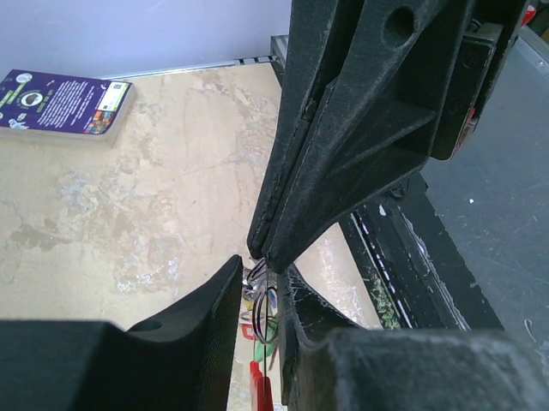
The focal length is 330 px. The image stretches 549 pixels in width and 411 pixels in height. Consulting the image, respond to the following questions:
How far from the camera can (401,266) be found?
435 millimetres

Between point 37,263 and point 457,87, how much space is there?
47.0 cm

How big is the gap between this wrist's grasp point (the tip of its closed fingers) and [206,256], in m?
0.290

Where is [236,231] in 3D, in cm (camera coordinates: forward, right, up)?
(44.5, -5.6, -3.1)

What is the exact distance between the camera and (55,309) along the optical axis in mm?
376

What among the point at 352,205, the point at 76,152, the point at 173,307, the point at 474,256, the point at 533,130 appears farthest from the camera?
the point at 533,130

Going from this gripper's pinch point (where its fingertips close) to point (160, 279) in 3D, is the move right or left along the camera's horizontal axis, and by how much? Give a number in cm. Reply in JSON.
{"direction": "left", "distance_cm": 13.5}

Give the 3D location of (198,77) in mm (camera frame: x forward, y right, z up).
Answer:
(597, -144, 236)

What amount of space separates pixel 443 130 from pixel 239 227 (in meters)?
0.346

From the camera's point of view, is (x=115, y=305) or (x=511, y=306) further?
(x=511, y=306)

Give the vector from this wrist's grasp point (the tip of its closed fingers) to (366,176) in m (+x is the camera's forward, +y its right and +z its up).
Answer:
(-0.017, 0.043, 0.037)

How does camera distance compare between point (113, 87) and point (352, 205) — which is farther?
point (113, 87)

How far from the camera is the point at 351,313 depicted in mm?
401

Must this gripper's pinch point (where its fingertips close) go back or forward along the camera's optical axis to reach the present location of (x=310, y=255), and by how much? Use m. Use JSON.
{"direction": "forward", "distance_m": 0.288}

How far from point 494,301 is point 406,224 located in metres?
0.142

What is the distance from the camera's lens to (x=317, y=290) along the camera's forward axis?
1.355 feet

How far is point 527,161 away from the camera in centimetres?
54.3

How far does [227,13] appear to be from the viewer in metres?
0.590

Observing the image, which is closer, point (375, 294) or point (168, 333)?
point (168, 333)

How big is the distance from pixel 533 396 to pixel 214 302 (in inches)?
2.85

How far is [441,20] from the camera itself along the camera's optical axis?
0.319 feet

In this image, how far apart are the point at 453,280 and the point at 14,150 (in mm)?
640

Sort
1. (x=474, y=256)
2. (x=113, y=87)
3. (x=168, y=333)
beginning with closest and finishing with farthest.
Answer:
(x=168, y=333) → (x=474, y=256) → (x=113, y=87)

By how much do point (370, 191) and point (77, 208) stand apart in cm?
43.8

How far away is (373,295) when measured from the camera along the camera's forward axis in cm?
41.6

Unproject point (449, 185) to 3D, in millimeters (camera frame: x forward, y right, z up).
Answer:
(506, 259, 35)

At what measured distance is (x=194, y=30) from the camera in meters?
0.599
